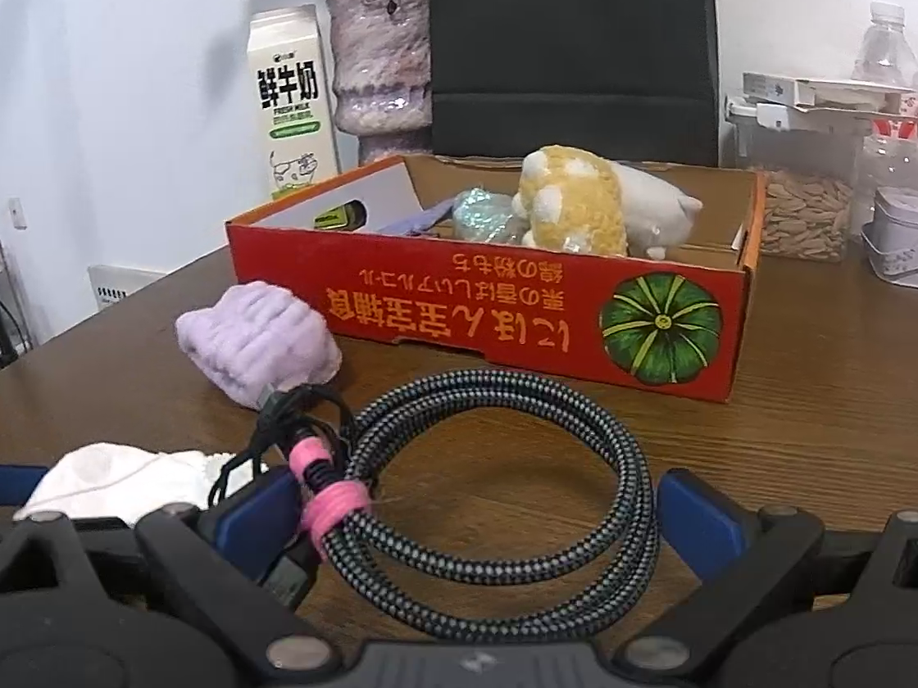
0.089 m of clearance, enough for the green fruit at [658, 322]? Reply YES or NO.
=> YES
Could you tell me how far apart the yellow plush toy at [571, 204] and the green fruit at [658, 322] really are?
=> 0.082 m
Estimate the distance from the camera to the green fruit at [658, 322].
=> 0.274 m
